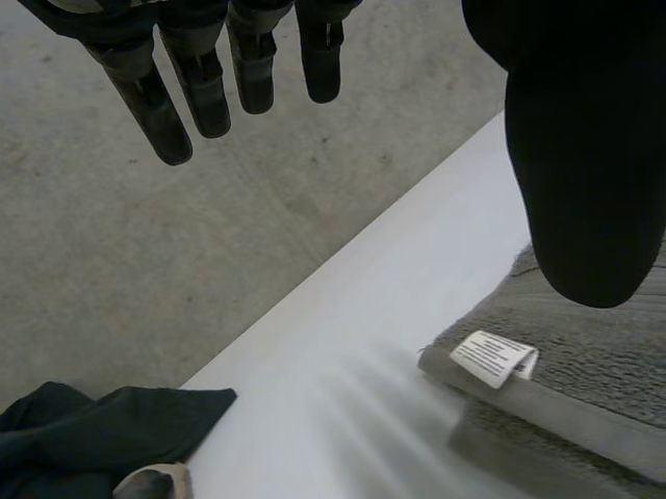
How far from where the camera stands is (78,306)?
0.602 metres

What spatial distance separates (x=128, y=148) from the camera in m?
0.609

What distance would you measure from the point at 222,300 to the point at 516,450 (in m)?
0.541

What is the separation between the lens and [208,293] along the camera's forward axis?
66.3 cm

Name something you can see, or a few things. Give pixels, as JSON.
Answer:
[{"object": "label", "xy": [495, 358]}]

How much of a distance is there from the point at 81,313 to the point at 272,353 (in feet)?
1.028

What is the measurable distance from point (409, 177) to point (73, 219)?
1.839ft

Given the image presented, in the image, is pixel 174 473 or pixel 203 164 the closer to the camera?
pixel 174 473

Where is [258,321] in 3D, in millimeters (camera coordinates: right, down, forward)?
(-125, 114, 678)

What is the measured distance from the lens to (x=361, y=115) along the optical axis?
730 mm

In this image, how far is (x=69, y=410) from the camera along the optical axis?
0.538 meters

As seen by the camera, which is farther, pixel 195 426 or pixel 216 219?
pixel 216 219

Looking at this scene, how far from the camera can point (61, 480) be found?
0.331 meters

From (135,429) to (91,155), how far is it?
40.8 cm

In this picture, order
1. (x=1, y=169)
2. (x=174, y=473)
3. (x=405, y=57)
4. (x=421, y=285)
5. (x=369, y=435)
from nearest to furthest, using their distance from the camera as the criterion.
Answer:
(x=369, y=435), (x=174, y=473), (x=421, y=285), (x=1, y=169), (x=405, y=57)

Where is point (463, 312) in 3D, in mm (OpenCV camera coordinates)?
(106, 49, 333)

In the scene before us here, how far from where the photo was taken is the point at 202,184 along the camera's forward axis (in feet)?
2.128

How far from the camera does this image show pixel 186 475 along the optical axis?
37.5 cm
